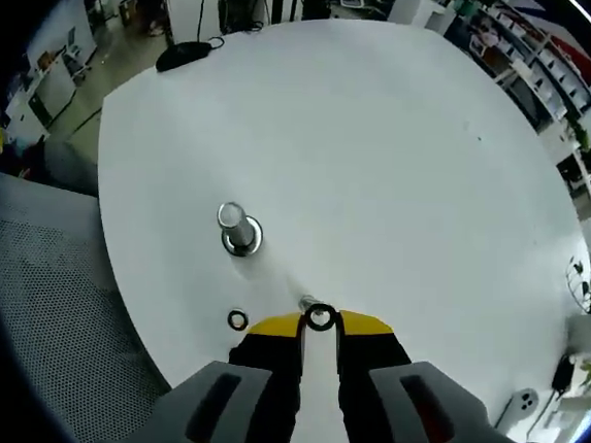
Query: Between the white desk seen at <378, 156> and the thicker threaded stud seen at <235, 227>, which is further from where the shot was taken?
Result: The white desk.
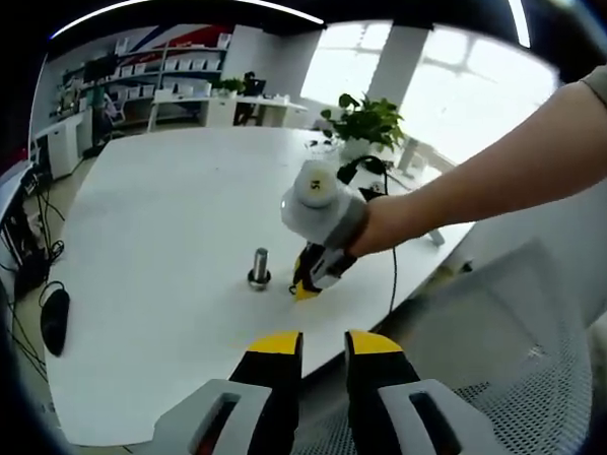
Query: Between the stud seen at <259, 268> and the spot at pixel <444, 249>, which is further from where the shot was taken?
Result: The spot at pixel <444, 249>.
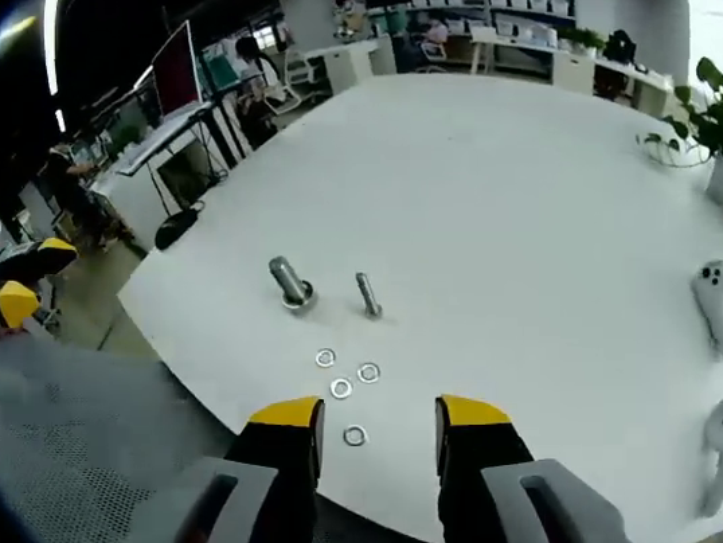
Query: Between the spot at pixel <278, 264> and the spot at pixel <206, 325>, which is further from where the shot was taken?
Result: The spot at pixel <206, 325>.
